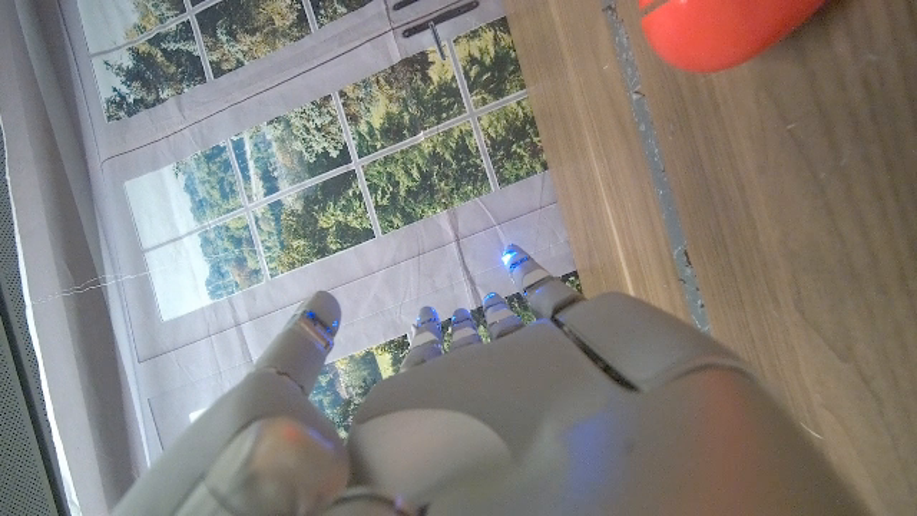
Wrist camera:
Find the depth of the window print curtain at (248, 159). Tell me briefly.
It's about 0.530 m away.

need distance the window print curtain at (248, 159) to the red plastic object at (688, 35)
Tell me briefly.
It's about 0.598 m.

